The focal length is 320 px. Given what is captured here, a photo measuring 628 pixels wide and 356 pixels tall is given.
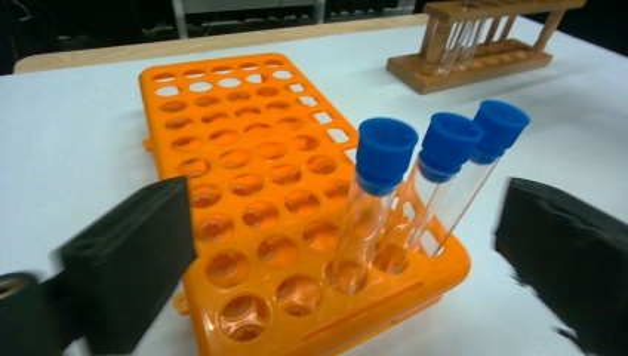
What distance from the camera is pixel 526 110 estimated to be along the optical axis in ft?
1.16

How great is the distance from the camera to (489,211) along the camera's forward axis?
0.24 m

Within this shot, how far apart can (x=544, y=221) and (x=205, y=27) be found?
7.363ft

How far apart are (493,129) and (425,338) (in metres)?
0.12

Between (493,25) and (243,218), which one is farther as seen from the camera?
(493,25)

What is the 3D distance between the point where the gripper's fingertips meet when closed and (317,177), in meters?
0.07

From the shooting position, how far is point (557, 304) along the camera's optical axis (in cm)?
6.9

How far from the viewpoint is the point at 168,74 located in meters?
0.25

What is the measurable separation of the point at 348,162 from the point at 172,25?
2.22m

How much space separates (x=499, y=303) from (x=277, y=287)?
0.14 metres

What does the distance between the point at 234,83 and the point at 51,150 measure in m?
0.15

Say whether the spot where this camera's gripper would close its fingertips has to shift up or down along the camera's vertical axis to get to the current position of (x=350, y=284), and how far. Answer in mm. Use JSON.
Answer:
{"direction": "down", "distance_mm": 35}

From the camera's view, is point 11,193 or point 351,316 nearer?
point 351,316

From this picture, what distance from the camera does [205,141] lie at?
19.4 cm

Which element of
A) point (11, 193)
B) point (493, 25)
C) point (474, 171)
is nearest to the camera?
point (474, 171)

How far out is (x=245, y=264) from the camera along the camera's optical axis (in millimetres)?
139

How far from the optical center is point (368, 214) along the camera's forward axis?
10.3 centimetres

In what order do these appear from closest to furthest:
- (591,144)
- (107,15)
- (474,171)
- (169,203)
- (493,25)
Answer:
(169,203) → (474,171) → (591,144) → (493,25) → (107,15)

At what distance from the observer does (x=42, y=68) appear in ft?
1.23

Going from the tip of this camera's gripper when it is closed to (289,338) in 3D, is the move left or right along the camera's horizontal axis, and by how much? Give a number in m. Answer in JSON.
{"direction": "left", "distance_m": 0.019}

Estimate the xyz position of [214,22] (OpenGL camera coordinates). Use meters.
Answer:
(-0.632, 0.981, -2.020)

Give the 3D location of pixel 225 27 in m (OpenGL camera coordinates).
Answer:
(-0.557, 0.953, -2.021)

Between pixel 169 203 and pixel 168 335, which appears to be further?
pixel 168 335

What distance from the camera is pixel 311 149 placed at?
20.8 centimetres

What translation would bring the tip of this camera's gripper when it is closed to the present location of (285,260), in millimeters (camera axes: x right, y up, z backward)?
(-23, -29, -30)

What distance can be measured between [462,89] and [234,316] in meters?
0.36

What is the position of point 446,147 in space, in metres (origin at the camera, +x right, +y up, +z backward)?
(0.040, 0.009, -0.097)
